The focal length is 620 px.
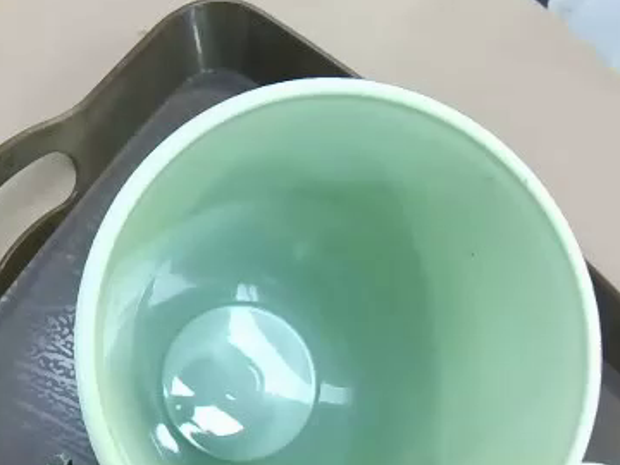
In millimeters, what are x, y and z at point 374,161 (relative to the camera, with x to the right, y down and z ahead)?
(12, -13, 115)

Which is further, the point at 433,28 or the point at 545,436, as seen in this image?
the point at 433,28

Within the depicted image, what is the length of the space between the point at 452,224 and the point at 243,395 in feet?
0.385

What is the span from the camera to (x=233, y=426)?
20.5cm

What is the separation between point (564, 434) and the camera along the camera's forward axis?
0.096m

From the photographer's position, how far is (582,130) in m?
0.328

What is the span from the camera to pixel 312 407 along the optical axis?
0.678ft

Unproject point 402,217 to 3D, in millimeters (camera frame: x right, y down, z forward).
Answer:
(19, -3, 126)

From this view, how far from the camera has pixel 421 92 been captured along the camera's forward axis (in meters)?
0.306

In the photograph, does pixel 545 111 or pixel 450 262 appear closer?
pixel 450 262

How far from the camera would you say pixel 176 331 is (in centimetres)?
20.8

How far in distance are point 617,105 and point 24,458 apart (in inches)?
14.21

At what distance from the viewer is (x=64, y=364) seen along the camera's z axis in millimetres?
227

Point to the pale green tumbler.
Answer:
[336,340]

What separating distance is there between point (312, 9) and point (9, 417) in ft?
0.776

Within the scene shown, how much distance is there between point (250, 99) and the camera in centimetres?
9.2

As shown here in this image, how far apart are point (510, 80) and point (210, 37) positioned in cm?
16.2

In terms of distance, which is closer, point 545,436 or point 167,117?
point 545,436
